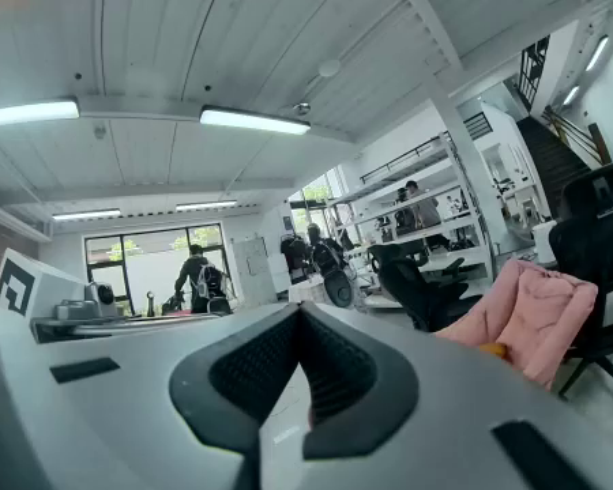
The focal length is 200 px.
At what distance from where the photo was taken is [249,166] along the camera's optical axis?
11.330ft

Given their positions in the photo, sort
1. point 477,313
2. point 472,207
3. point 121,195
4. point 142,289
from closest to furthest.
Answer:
point 477,313
point 472,207
point 121,195
point 142,289

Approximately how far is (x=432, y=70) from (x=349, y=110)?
4.314ft

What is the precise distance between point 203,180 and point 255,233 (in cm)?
236.6

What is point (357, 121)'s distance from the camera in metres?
2.88

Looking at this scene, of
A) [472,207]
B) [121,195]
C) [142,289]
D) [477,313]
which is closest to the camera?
[477,313]

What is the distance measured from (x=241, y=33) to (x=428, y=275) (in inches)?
127.29

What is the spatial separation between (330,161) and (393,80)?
78.54 inches

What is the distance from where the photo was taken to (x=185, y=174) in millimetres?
3047

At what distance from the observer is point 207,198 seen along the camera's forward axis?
4137mm

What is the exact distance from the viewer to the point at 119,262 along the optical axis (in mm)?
3982

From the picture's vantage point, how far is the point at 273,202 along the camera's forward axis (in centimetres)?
506.4

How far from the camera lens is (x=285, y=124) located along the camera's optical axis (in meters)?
1.94

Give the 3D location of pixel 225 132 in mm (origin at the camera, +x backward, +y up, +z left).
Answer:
(-2311, 1426, 1065)

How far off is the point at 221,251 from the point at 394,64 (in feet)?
17.65

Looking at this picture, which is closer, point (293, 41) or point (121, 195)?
point (293, 41)

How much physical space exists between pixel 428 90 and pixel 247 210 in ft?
15.70

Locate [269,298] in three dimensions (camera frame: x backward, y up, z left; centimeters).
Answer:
(-543.9, -142.6, 97.3)

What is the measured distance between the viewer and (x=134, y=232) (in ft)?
13.89

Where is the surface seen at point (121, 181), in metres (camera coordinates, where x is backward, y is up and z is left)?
(-2.548, 0.886, 2.974)

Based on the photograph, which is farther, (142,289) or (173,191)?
(142,289)

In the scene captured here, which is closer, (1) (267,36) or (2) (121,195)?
(1) (267,36)

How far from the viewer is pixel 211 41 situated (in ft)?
3.45
